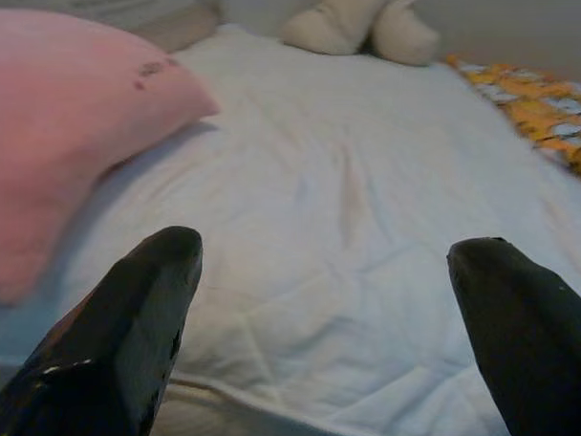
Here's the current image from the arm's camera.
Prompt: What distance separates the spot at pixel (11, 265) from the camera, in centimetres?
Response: 27.6

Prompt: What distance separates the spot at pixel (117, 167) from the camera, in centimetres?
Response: 45.0

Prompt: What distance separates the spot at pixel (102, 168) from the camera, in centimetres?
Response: 35.8

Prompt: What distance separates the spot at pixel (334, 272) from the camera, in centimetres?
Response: 36.3

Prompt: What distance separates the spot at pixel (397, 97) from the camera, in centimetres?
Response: 87.1

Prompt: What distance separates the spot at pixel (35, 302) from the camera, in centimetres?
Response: 32.2

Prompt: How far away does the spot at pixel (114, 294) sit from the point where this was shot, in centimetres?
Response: 6.8

